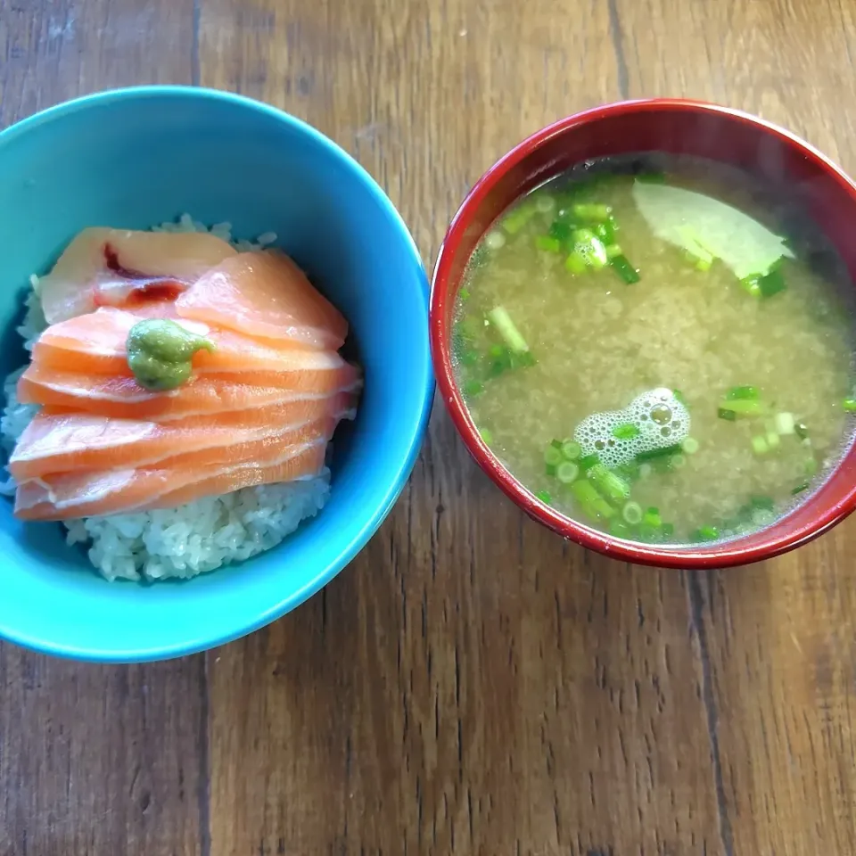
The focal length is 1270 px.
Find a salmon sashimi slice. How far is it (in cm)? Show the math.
Pixel: (152, 438)
Edge pixels: (11, 456), (353, 408)
Size in the image = sqrt((353 - 11)^2 + (456 - 408)^2) = 345 px
True size: about 8.1 cm
Distance = focal length * true size / size in the image = 1270 * 8.1 / 345 = 29.8 cm
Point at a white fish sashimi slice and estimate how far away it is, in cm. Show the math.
Pixel: (122, 266)
Edge pixels: (40, 289), (227, 242)
Size in the image = sqrt((227 - 40)^2 + (289 - 242)^2) = 193 px
True size: about 4.8 cm
Distance = focal length * true size / size in the image = 1270 * 4.8 / 193 = 31.6 cm
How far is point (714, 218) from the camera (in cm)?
30.4
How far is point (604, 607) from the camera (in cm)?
31.6
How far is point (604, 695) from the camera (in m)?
0.314
